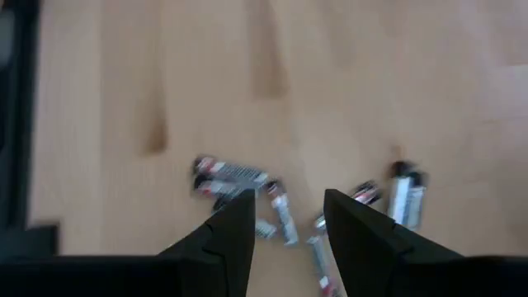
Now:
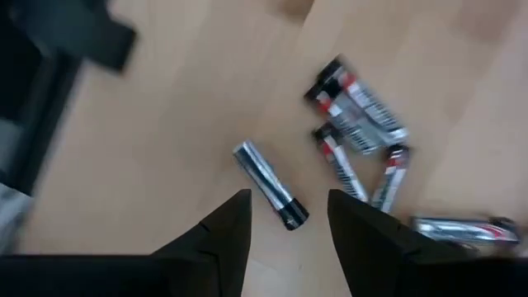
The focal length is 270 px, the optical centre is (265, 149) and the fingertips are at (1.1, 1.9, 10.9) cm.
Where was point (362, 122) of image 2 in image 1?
[238, 182]
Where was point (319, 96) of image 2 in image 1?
[201, 185]
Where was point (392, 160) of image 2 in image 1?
[271, 195]
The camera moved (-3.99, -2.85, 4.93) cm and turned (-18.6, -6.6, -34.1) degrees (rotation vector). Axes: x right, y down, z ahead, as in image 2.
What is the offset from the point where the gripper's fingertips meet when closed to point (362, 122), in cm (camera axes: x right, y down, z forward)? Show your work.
In image 1: (238, 182)
Lens distortion: small
With the camera's turn undone = (238, 182) rotated by (18.6, 6.6, 34.1) degrees = (279, 86)
Shift in x = 279 − 362 = -83 px
Pixels from centre = 279 − 265 = 14 px
Depth = (focal length × move right − pixels from centre × move ahead) / shift = (270 × (-3.99) − 14 × 4.93) / (-83) = (-1077.3 − 69.02) / (-83) = -1146.32 / (-83) = 13.8 cm
Right of the camera = (x − centre x) × depth / focal length = (362 − 265) × 13.8 / 270 = 5.0 cm
Down from the camera = (y − centre y) × depth / focal length = (122 − 149) × 13.8 / 270 = -1.4 cm
Offset = (right, down, depth) − fingertips = (5.0, -1.4, 13.8) − (1.1, 1.9, 10.9) = (3.9, -3.3, 2.9) cm
Between the fingers? no
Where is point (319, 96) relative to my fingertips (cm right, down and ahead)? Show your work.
In image 1: (201, 185)
Lens distortion: small
With the camera's turn undone = (201, 185) rotated by (18.6, 6.6, 34.1) degrees = (247, 68)
Shift in x = 247 − 319 = -72 px
Pixels from centre = 247 − 265 = -18 px
Depth = (focal length × move right − pixels from centre × move ahead) / shift = (270 × (-3.99) − (-18) × 4.93) / (-72) = (-1077.3 − (-88.74)) / (-72) = -988.56 / (-72) = 13.7 cm
Right of the camera = (x − centre x) × depth / focal length = (319 − 265) × 13.7 / 270 = 2.7 cm
Down from the camera = (y − centre y) × depth / focal length = (96 − 149) × 13.7 / 270 = -2.7 cm
Offset = (right, down, depth) − fingertips = (2.7, -2.7, 13.7) − (1.1, 1.9, 10.9) = (1.6, -4.6, 2.8) cm
Between the fingers? no
